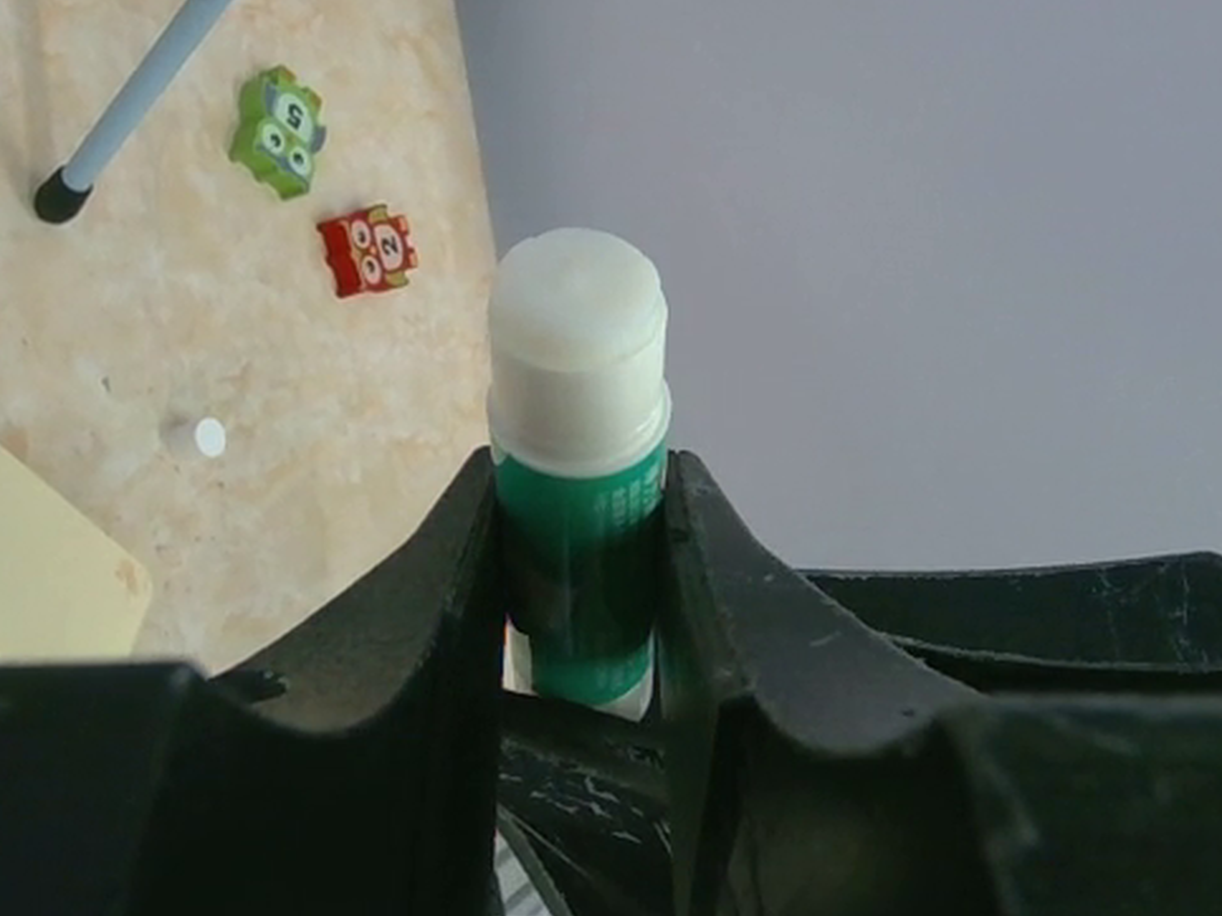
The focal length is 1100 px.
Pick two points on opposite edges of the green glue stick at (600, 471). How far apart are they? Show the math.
True size ≈ 1.8 cm
Opposite edges: (497, 471), (664, 471)
Size in pixels = 664 - 497 = 167 px
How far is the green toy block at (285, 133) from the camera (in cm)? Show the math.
True size ≈ 5.3 cm
Opposite edges: (237, 123), (324, 141)
Size in pixels = √((324 - 237)² + (141 - 123)²) = 89 px
Distance = focal length × true size / size in pixels = 1100 × 5.3 / 89 = 65.5 cm
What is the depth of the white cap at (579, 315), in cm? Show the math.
True size ≈ 2.5 cm
Opposite edges: (579, 229), (579, 474)
Size in pixels = 474 - 229 = 245 px
Distance = focal length × true size / size in pixels = 1100 × 2.5 / 245 = 11.2 cm
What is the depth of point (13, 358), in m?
0.478
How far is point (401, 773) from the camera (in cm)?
6.1
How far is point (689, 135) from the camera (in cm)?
85.6
